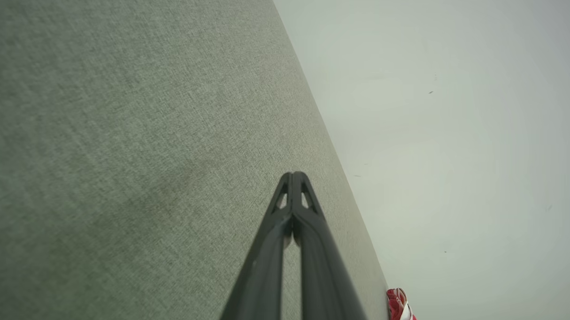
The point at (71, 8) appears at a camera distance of ten centimetres.
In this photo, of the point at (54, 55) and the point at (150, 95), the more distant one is the point at (150, 95).
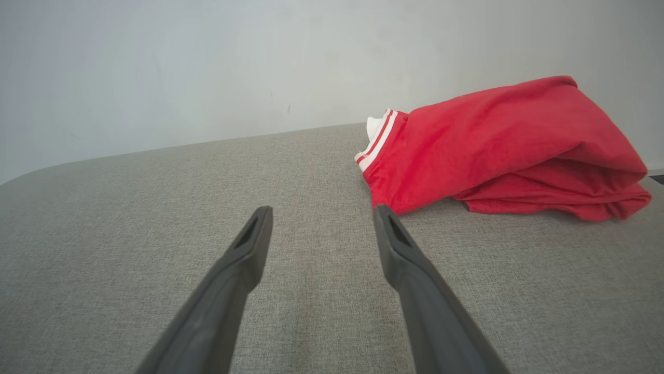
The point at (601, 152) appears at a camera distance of sixteen centimetres.
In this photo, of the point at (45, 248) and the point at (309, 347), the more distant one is the point at (45, 248).
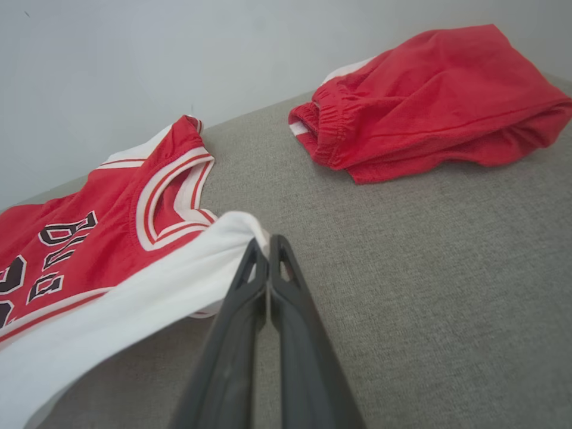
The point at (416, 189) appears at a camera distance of twenty centimetres.
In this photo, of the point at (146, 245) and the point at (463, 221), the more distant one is the point at (146, 245).
